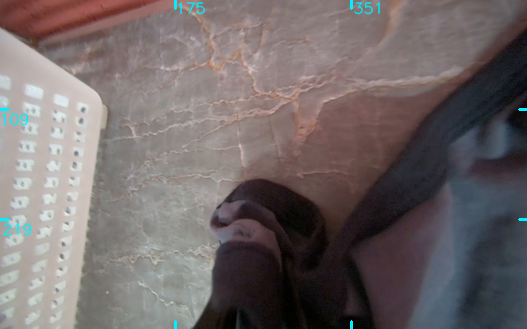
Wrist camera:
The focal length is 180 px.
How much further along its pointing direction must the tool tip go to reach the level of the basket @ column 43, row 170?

4.3 cm

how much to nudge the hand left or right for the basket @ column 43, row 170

14.3 cm left

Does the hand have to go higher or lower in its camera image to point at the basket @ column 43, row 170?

up

